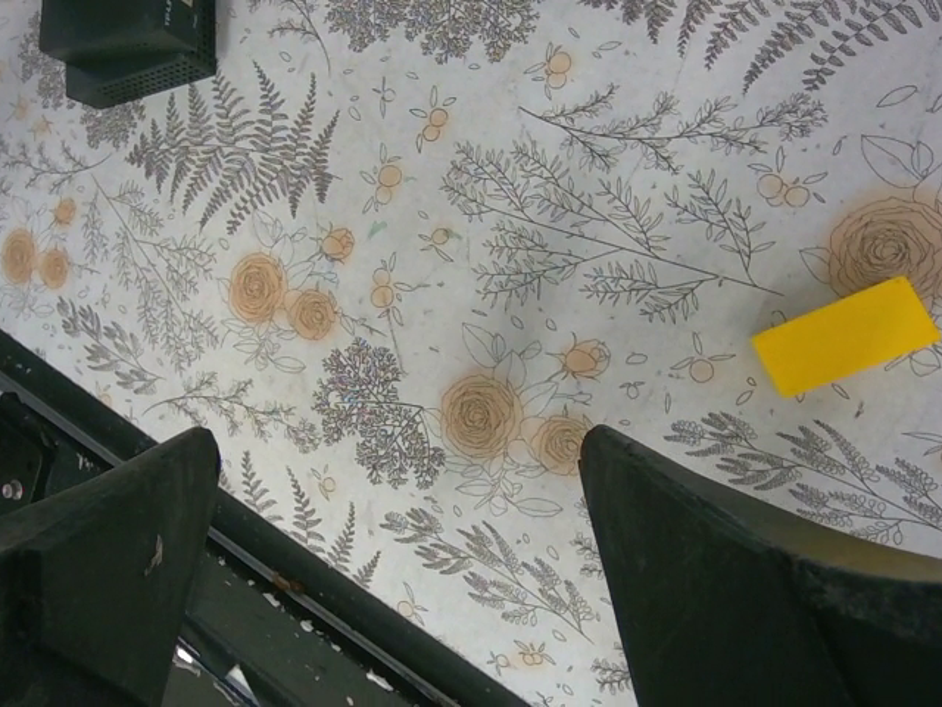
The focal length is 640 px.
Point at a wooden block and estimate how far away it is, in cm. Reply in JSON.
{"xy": [875, 324], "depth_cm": 21.3}
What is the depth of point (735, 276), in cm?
25.3
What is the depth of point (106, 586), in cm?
9.4
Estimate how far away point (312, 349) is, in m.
0.340
